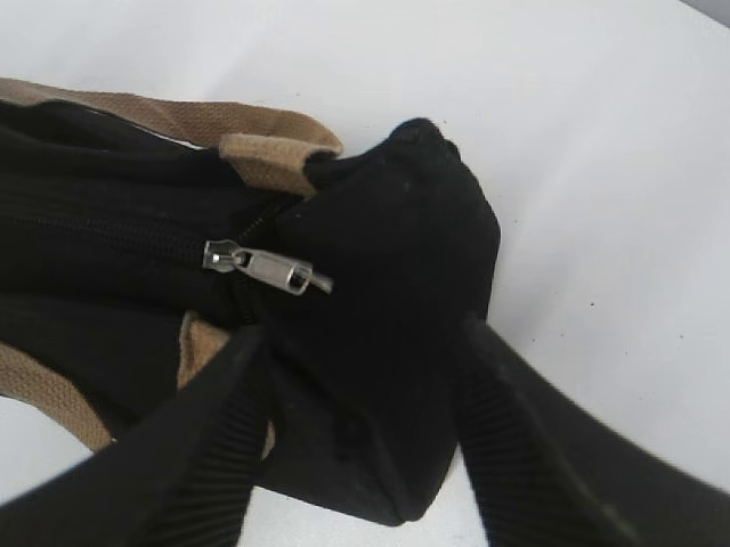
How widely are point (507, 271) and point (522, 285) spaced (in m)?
0.011

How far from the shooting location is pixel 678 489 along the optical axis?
6.6 centimetres

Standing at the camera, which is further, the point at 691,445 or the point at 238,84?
the point at 238,84

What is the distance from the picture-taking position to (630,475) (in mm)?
69

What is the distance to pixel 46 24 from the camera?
411 millimetres

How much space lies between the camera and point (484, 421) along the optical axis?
100 mm

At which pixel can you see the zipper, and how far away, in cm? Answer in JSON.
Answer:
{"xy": [114, 228], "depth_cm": 16.4}

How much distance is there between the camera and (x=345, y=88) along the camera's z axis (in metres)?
0.352

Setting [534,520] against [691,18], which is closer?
[534,520]

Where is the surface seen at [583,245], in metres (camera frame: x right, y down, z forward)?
(0.117, -0.004, 0.304)

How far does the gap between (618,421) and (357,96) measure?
235 mm

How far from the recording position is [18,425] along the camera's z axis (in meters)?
0.361

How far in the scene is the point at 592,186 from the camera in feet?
1.010

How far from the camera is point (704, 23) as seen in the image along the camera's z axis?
1.018 feet

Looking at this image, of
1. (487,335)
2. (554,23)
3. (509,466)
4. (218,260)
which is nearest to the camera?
(509,466)

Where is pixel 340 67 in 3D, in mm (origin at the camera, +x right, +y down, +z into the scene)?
(-17, -117, 355)

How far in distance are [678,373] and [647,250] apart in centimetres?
6.4

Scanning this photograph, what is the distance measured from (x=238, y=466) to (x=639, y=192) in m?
0.276
